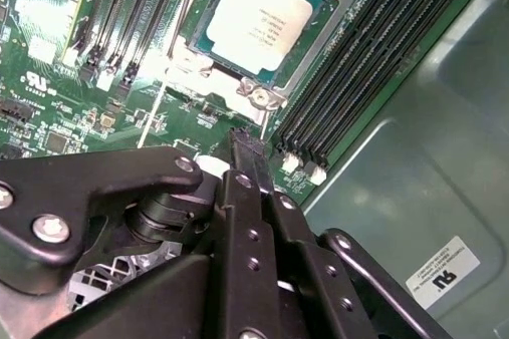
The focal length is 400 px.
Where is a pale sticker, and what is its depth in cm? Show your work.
Pixel: (454, 263)
Opposite edges: (429, 260), (453, 286)
Apparent size = √((453 - 429)² + (286 - 260)²) = 35 px
True size ≈ 1.4 cm
Distance = focal length × true size / apparent size = 400 × 1.4 / 35 = 16.0 cm
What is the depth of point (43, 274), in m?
0.07
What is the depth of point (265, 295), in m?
0.08
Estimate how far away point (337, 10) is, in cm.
20.1
